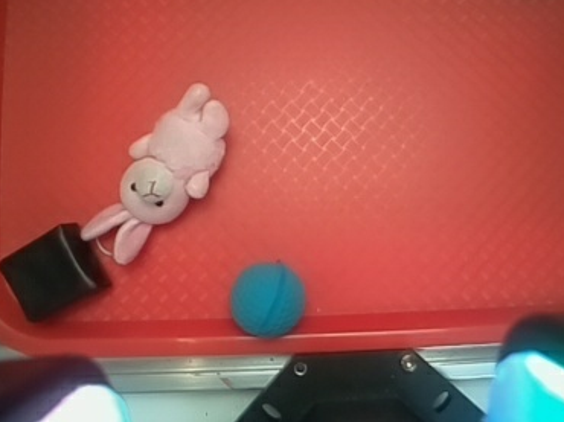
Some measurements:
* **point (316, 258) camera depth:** 0.297m
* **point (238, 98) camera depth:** 0.307m
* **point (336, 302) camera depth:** 0.294m
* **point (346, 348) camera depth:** 0.280m
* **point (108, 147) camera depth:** 0.309m
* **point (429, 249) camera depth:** 0.294m
